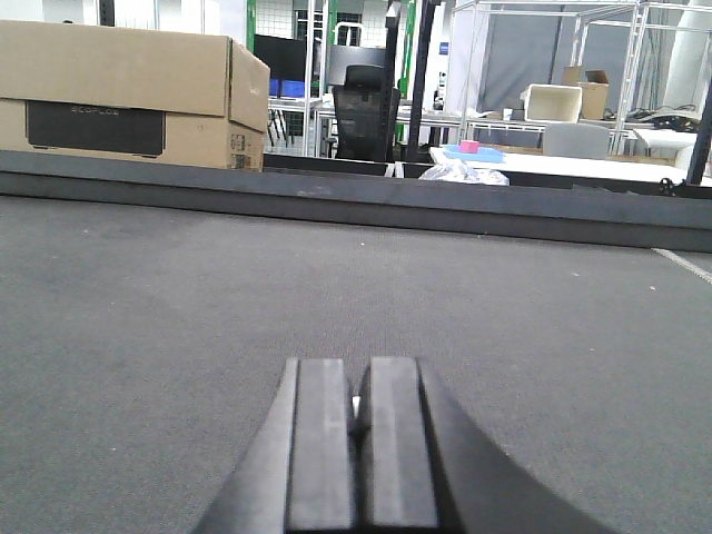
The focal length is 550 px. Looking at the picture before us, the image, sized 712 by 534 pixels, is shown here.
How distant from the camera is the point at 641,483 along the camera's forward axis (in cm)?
35.4

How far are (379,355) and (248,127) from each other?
0.671 metres

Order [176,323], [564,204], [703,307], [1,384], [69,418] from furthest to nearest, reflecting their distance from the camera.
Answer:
[564,204] → [703,307] → [176,323] → [1,384] → [69,418]

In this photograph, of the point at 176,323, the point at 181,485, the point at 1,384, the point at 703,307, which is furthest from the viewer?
the point at 703,307

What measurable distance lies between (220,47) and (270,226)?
0.992 feet

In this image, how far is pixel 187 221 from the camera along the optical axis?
87.4cm

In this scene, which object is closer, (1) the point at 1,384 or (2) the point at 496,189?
(1) the point at 1,384

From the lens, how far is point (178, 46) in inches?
35.21

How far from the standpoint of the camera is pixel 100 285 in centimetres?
60.7

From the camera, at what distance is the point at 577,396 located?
0.451 meters

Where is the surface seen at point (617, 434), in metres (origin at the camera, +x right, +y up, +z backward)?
(0.191, -0.135, -0.404)

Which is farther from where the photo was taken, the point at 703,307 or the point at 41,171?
the point at 41,171

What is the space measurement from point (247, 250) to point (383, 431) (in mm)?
685

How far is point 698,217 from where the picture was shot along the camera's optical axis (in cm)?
90.3

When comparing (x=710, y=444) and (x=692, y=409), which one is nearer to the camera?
(x=710, y=444)

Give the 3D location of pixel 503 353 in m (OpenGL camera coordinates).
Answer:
(0.138, -0.098, -0.515)

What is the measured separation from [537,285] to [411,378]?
63.6 centimetres

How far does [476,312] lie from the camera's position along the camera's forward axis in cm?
60.0

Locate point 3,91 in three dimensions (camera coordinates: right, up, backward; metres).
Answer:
(-0.587, 0.263, -0.925)

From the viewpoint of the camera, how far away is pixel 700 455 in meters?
0.386

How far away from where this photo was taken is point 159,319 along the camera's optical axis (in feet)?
1.748

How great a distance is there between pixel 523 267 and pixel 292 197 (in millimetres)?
391

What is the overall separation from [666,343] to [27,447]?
56.2 centimetres
